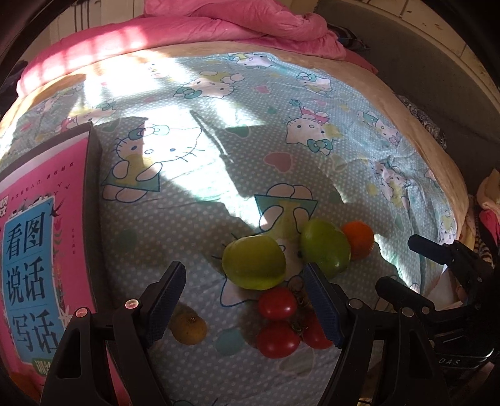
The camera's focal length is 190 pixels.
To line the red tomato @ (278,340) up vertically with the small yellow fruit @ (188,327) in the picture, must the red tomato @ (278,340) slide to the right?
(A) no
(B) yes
(A) no

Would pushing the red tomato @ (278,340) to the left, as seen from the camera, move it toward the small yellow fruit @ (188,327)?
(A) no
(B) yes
(B) yes

